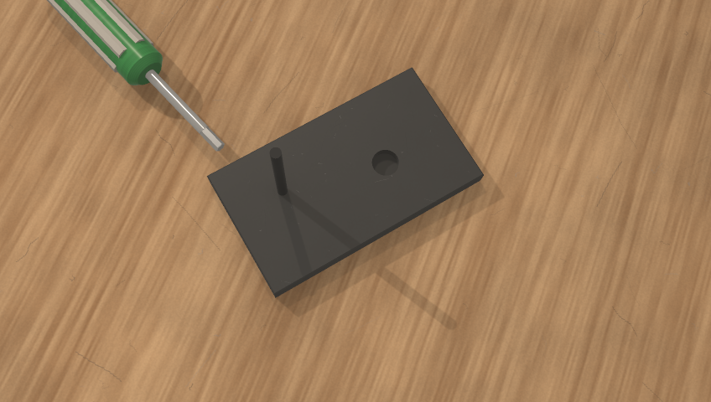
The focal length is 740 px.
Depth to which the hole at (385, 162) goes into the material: 0.5 centimeters
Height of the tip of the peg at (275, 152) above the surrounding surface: 4.5 centimeters
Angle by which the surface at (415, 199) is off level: 0°
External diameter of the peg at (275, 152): 0.4 centimeters
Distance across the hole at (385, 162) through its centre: 1.1 centimeters
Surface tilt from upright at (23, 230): 90°
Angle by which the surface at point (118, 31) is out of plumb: 82°
